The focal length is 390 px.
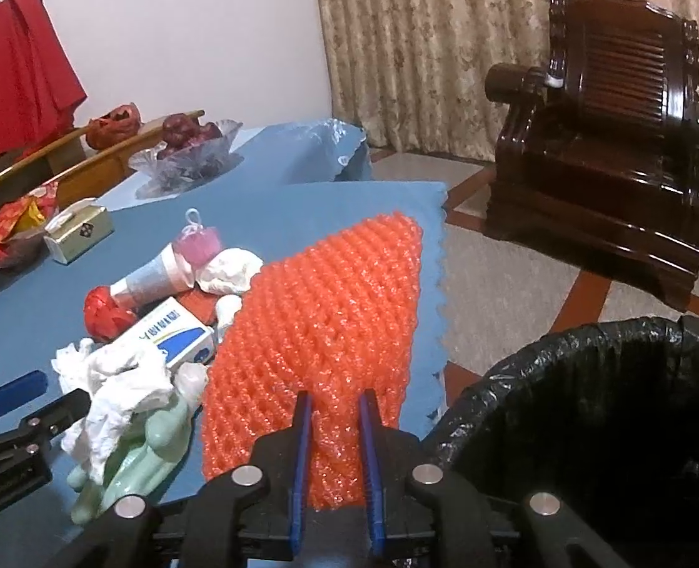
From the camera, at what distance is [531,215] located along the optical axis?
1.193 m

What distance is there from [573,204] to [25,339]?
1.373 metres

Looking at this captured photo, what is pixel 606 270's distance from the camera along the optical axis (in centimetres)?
110.6

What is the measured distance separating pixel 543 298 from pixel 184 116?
41.89 inches

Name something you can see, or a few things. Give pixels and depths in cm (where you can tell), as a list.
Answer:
- black-lined bin (648, 440): 22.6 cm
- orange foam net (329, 315)
- dark wooden armchair (604, 177): 94.7 cm

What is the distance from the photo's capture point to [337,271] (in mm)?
163

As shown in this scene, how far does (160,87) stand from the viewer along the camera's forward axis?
158.9 cm

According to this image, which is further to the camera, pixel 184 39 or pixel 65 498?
pixel 184 39

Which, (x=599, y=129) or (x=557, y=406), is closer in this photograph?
(x=557, y=406)

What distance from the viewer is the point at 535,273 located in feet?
3.784

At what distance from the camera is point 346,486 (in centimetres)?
10.5

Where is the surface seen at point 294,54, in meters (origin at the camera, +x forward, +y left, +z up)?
(2.158, 0.342, 1.496)

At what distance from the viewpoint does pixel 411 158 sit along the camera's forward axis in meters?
2.262

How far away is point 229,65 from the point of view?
184.9 cm

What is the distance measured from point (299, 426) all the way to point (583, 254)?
1.405 m

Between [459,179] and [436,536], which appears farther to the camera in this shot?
[459,179]

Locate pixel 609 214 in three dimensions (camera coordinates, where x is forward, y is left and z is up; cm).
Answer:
(98.8, -81.1, 22.4)

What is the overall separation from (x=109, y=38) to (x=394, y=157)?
1.780 m
